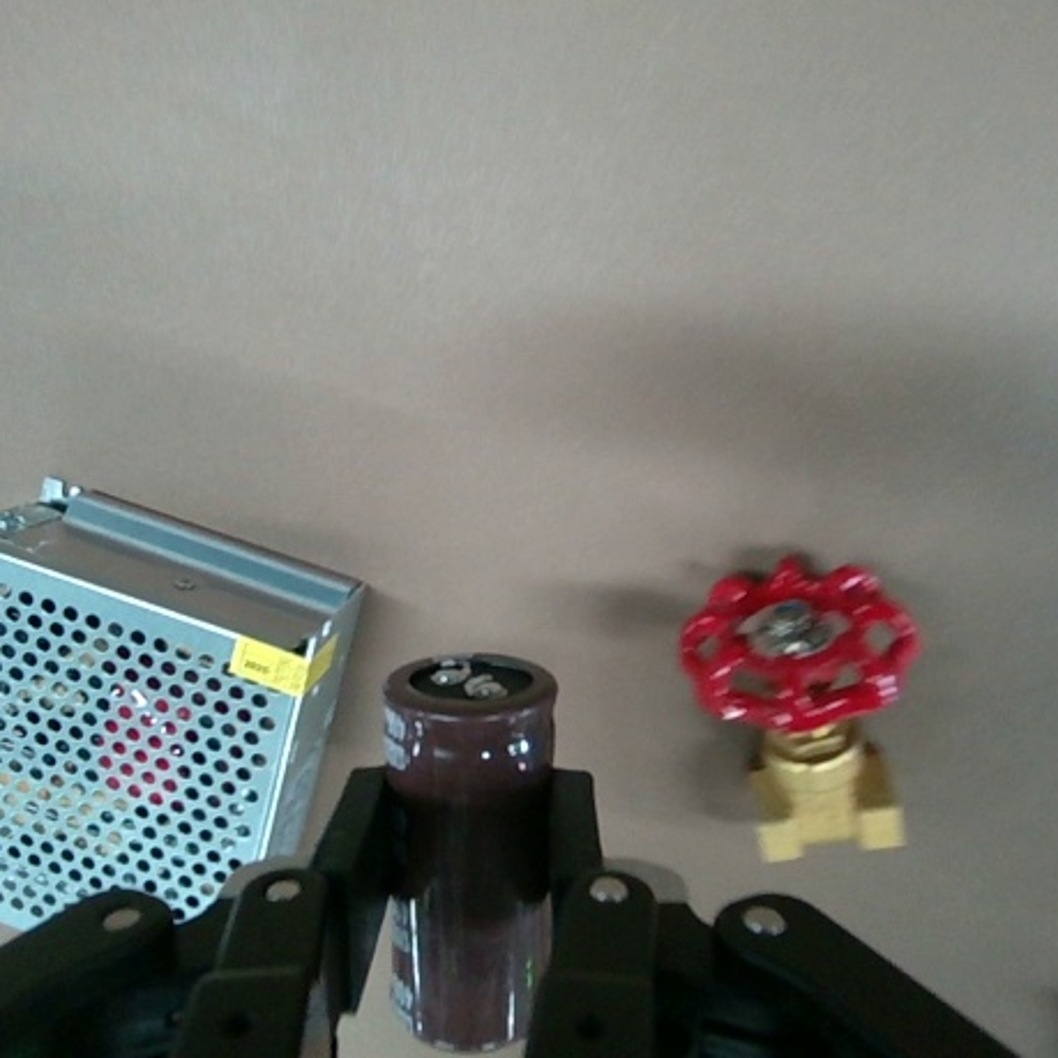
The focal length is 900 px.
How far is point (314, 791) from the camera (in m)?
0.266
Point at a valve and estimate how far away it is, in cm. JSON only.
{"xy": [789, 653], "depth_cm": 19.5}
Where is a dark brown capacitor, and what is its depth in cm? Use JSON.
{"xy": [466, 718], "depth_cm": 14.2}
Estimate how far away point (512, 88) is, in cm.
21.0
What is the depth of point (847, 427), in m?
0.217
